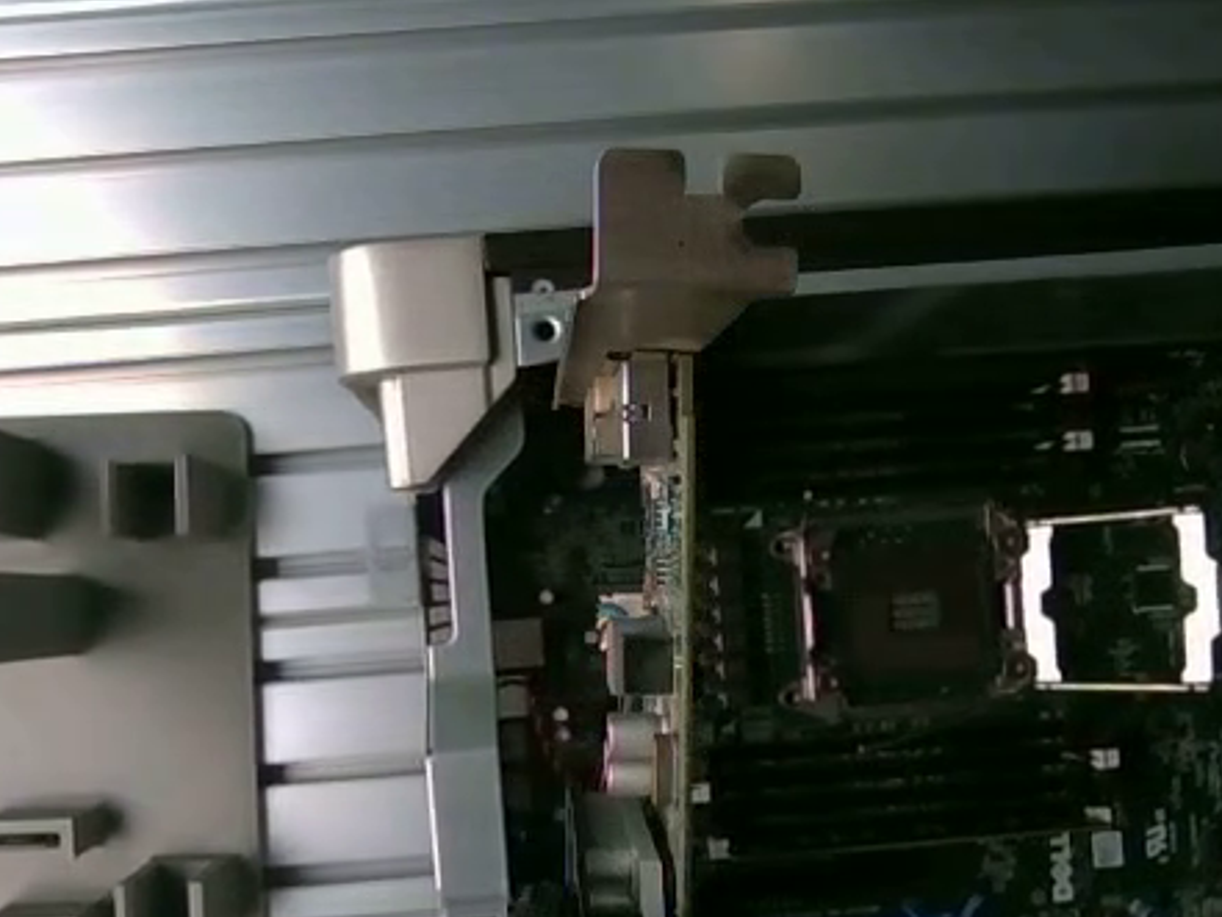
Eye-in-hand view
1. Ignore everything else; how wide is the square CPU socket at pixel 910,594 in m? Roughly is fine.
0.08 metres
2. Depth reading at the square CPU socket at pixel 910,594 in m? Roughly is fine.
0.40 metres
